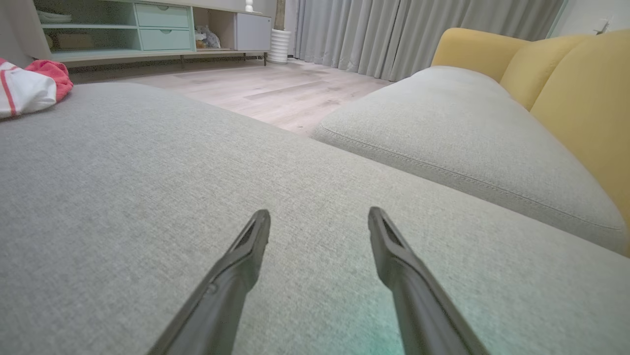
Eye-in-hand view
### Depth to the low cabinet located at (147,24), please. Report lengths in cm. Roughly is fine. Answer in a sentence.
In camera coordinates, the low cabinet located at (147,24) has a depth of 164 centimetres.

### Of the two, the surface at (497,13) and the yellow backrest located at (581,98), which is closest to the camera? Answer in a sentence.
Between the surface at (497,13) and the yellow backrest located at (581,98), the one that comes first in depth is the yellow backrest located at (581,98).

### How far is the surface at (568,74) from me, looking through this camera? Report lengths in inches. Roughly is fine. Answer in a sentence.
Seen from the camera, the surface at (568,74) lies at a depth of 34 inches.

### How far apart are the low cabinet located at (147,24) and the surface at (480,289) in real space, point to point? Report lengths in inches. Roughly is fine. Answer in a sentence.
The low cabinet located at (147,24) and the surface at (480,289) sit about 92 inches from each other.

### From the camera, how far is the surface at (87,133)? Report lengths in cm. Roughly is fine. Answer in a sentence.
From the lens, the surface at (87,133) is about 22 centimetres away.

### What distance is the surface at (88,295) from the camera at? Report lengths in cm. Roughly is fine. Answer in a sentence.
In this image, the depth of the surface at (88,295) is roughly 10 centimetres.

